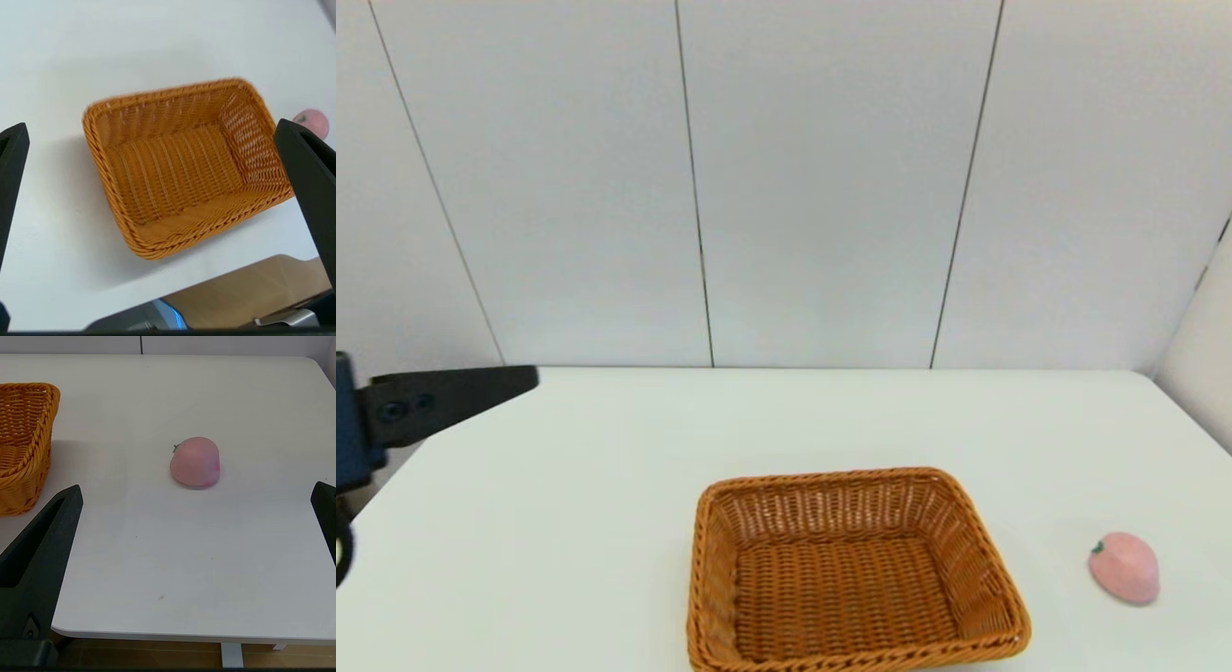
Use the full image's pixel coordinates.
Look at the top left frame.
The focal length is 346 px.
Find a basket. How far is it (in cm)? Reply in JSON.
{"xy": [158, 94], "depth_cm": 46.7}
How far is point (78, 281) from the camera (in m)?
0.425
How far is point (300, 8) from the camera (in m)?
0.889
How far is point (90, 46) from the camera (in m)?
0.579
